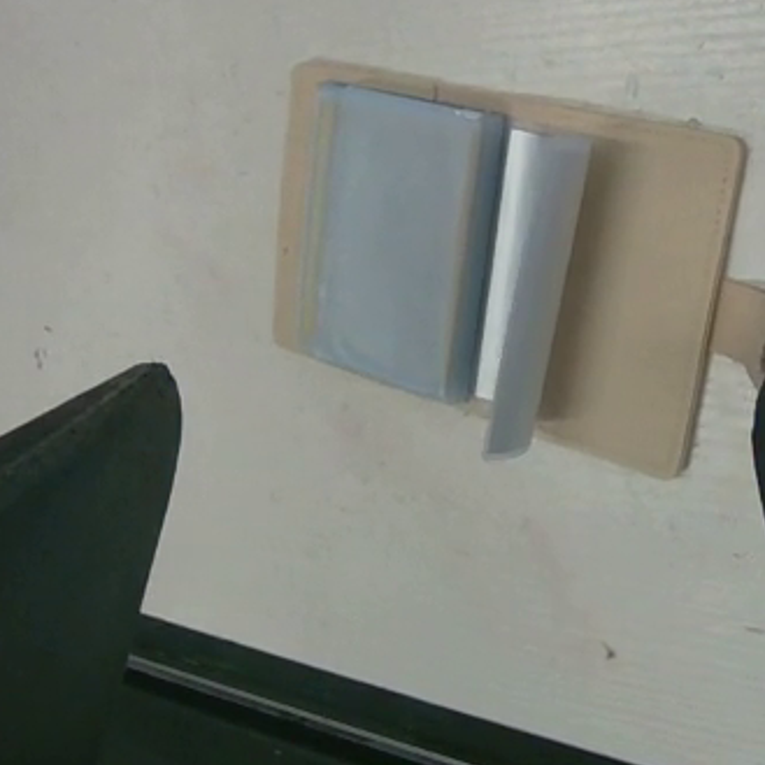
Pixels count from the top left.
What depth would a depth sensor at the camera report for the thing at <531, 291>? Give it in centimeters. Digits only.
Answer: 31.3
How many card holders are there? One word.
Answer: One
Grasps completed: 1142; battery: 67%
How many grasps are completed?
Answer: 1142 grasps have been completed.
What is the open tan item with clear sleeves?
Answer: A card holder
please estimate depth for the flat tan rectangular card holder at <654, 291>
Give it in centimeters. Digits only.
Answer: 30.3
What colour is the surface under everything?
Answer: Off-white
